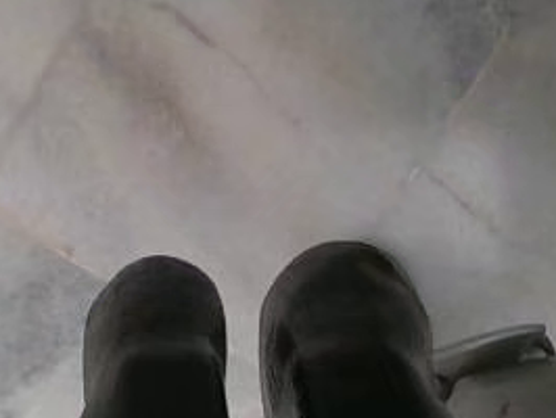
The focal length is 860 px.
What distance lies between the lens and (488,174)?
600mm

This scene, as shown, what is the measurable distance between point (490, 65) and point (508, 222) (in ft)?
0.350

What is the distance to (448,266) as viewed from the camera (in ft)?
1.970

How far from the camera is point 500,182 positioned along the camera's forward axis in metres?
0.599

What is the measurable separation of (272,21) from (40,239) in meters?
0.228

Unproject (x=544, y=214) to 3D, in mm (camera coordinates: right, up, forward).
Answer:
(178, -5, 599)

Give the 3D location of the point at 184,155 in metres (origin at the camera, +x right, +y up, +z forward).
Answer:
(-0.067, 0.037, 0.607)

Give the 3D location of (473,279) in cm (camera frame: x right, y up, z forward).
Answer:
(13.2, -4.9, 60.0)

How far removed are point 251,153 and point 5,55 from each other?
7.69 inches

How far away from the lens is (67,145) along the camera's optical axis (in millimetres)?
612

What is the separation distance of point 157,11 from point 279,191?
0.156 m

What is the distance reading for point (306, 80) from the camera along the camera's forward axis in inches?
23.95

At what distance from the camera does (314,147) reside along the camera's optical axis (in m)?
0.604

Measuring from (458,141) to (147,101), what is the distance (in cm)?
21.8

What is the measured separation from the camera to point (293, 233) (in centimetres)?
60.4

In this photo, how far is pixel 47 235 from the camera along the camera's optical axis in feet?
2.015

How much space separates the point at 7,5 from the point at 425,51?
0.301 meters

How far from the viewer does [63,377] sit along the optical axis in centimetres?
61.7
